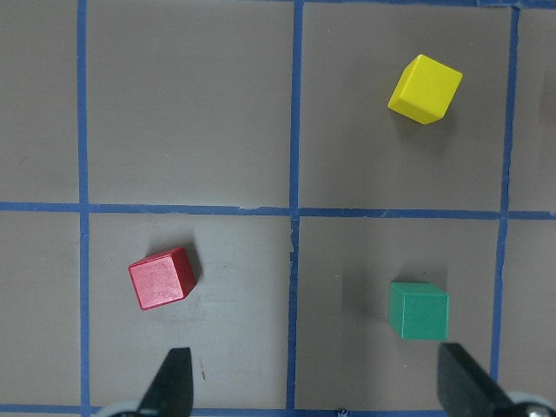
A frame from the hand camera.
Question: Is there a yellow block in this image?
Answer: Yes

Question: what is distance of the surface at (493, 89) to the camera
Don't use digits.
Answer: Eighteen inches

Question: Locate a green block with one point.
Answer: (419, 310)

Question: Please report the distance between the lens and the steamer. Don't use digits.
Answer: No steamer in this image

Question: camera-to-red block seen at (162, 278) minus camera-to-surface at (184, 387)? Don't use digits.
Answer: Eleven inches

